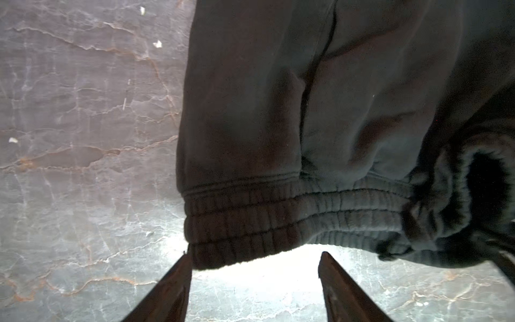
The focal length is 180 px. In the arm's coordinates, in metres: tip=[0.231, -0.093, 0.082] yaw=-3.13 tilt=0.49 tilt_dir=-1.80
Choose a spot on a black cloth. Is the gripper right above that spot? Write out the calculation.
Black cloth: pixel (347, 130)
Spot straight below the gripper: (250, 250)
Error right in the image ~ 0.077 m
Error up in the image ~ 0.072 m
Image right, in the arm's axes = (cos(yaw), sin(yaw)) = (cos(-3.13), sin(-3.13)) = (-1.000, -0.012)
Image up, in the arm's axes = (-sin(yaw), cos(yaw)) = (0.012, -1.000)
Move = error right * image right + error up * image up = 0.077 * (-1.000, -0.012) + 0.072 * (0.012, -1.000) = (-0.076, -0.073) m
Goal = tip + move = (0.231, -0.093) + (-0.076, -0.073) = (0.155, -0.166) m
Distance to move = sqrt((-0.076)**2 + (-0.073)**2) = 0.105 m
Lined up (within 0.02 m)? 0.105 >= 0.02, so no
